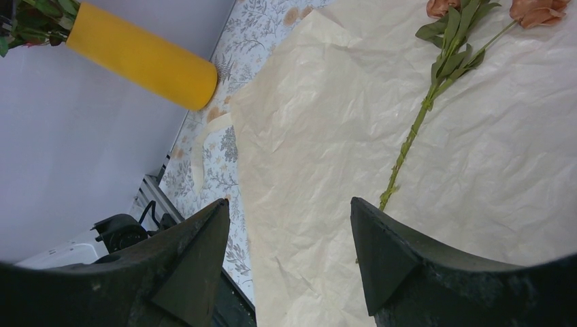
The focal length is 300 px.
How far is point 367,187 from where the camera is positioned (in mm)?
360

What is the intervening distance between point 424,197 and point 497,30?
18.9 centimetres

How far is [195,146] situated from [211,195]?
0.14m

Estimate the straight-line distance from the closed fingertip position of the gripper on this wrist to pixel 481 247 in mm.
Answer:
219

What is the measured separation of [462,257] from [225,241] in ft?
0.32

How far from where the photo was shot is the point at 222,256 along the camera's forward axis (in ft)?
0.43

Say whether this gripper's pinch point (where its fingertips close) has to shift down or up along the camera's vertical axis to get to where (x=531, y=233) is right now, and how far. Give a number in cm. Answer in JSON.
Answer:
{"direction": "down", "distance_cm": 3.8}

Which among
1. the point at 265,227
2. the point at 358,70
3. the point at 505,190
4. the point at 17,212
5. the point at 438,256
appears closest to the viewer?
the point at 438,256

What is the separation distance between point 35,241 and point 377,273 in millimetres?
923

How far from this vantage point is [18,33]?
0.45 metres

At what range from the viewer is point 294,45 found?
1.555ft

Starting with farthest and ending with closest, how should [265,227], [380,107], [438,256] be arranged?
[265,227] > [380,107] > [438,256]

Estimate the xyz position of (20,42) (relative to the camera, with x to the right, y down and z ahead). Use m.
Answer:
(-0.431, -0.197, 0.463)

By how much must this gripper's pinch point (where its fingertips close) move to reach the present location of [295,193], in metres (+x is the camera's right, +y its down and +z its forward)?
(0.007, 0.021, 0.284)

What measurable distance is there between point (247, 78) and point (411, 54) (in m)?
0.34

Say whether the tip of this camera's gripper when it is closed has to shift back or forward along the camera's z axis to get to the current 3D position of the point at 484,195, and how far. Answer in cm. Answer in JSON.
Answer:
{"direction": "forward", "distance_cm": 12.6}

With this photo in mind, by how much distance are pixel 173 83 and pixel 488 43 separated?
54.4 centimetres

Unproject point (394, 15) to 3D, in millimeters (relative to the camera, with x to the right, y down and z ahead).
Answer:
(139, -203, 392)

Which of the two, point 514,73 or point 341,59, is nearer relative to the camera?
point 514,73

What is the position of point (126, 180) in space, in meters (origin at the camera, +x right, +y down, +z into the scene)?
(-0.457, 0.037, 0.810)

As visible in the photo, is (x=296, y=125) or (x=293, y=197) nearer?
(x=293, y=197)

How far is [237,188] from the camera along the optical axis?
53.3 centimetres

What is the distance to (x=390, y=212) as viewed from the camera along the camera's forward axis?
0.33 m

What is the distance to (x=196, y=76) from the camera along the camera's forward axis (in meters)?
0.63

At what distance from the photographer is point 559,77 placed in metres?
0.26

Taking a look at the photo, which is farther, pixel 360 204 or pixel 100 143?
pixel 100 143

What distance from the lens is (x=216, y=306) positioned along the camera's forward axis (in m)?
0.49
